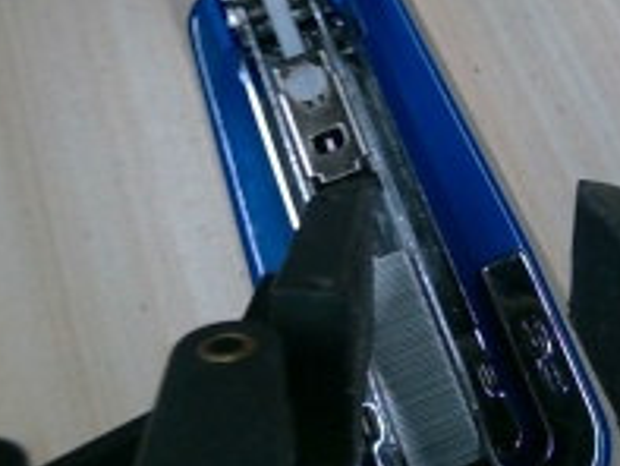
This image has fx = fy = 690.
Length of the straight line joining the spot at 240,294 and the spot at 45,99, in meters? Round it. It's about 0.07 meters.
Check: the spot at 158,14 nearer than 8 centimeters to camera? no
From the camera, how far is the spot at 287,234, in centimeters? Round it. It's roughly 13 centimeters from the lens.
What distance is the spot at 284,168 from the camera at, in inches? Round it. It's roughly 5 inches from the lens.
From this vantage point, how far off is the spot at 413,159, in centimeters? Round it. That's 14 centimeters.
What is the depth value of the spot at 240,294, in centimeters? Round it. That's 16 centimeters.
